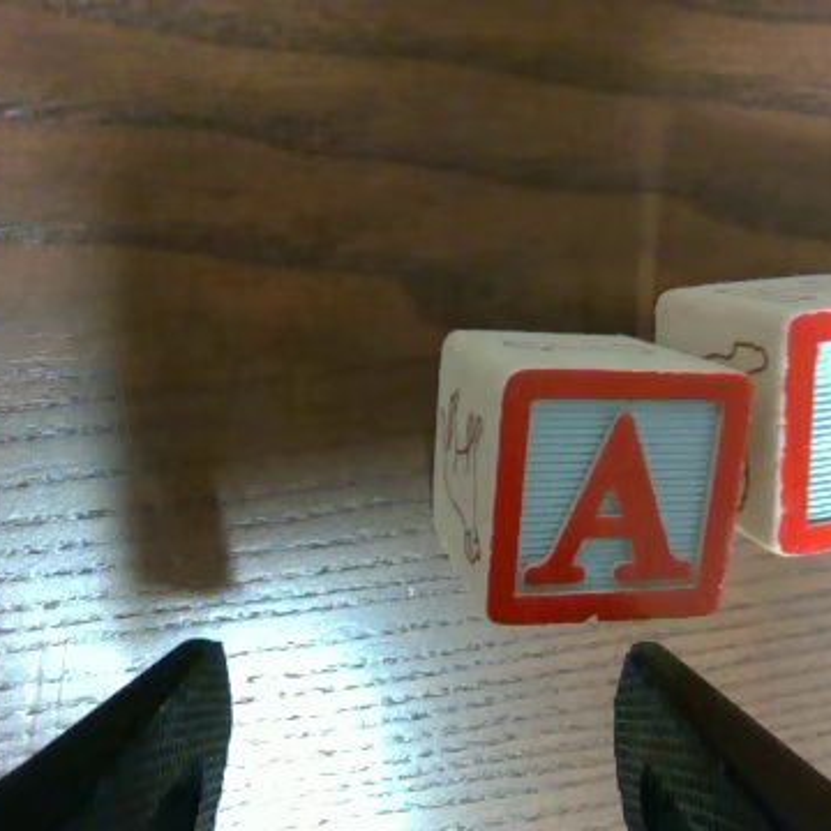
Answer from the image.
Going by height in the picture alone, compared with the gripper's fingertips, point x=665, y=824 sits lower.
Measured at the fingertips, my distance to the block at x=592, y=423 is 4.1 centimetres.
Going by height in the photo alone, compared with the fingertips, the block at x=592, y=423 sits higher.
